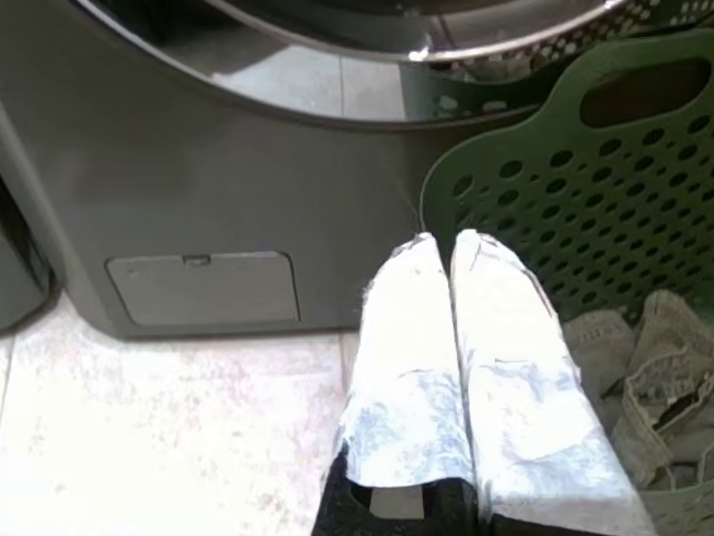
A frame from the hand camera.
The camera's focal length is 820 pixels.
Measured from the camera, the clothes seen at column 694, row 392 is 68 cm away.
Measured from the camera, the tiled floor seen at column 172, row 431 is 77 cm away.
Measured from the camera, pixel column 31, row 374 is 81 cm away.
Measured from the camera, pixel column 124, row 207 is 65 cm away.
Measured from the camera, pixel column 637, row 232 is 69 cm away.
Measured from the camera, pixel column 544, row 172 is 60 cm away.
